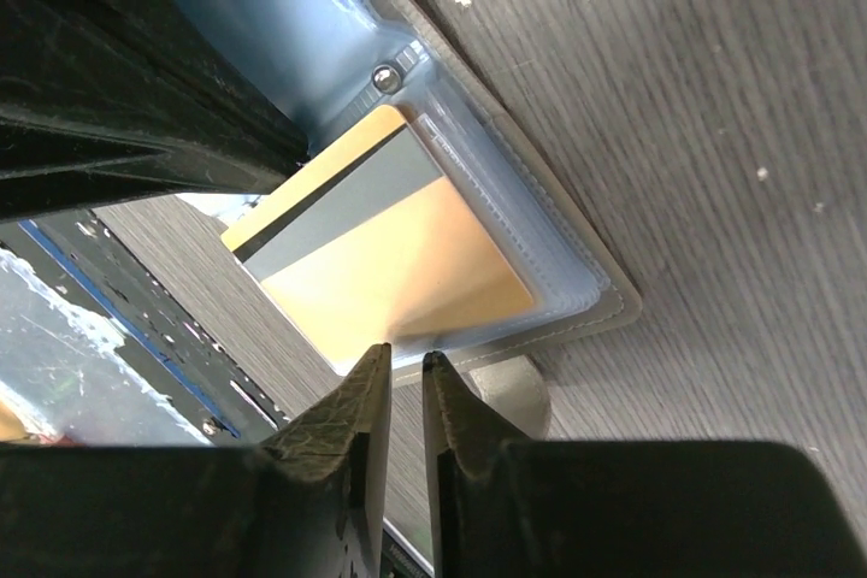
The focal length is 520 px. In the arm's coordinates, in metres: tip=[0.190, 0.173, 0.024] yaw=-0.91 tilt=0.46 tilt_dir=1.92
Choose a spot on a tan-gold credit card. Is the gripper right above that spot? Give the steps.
Tan-gold credit card: pixel (366, 249)
Going straight down, the gripper lands at: (407, 354)
Offset right in the image ≈ -0.010 m
Offset up in the image ≈ 0.036 m
Image right, in the arm's axes = (cos(yaw), sin(yaw)) = (cos(-0.91), sin(-0.91)) = (0.614, -0.790)
Image up, in the arm's axes = (-sin(yaw), cos(yaw)) = (0.790, 0.614)
Move = offset right × image right + offset up × image up = -0.010 × (0.614, -0.790) + 0.036 × (0.790, 0.614) = (0.022, 0.030) m
New position = tip + move = (0.190, 0.173) + (0.022, 0.030) = (0.212, 0.203) m
Length of the move = √(0.022² + 0.030²) = 0.037 m
Lined up (within 0.02 m)? 0.037 ≥ 0.02, so no
